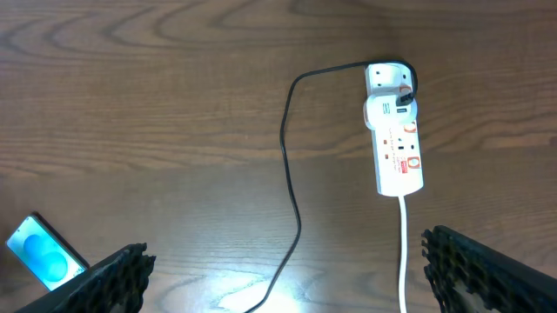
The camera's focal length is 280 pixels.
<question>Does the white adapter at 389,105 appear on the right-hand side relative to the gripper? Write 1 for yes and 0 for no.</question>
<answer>1</answer>
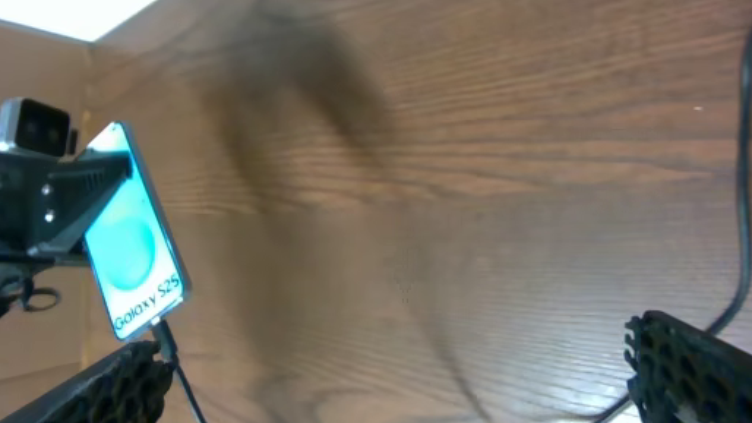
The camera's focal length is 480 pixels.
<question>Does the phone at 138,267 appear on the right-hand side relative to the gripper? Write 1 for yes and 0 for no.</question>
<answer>0</answer>
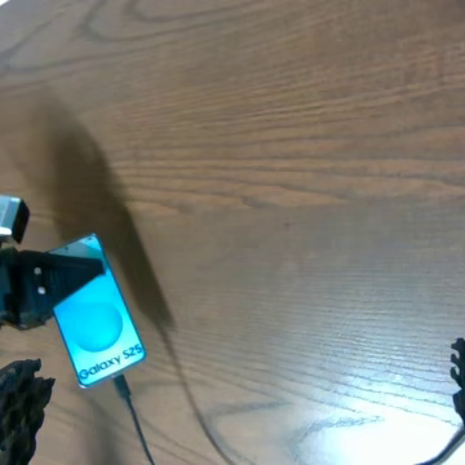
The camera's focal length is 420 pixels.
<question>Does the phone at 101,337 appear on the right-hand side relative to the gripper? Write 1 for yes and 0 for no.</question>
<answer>0</answer>
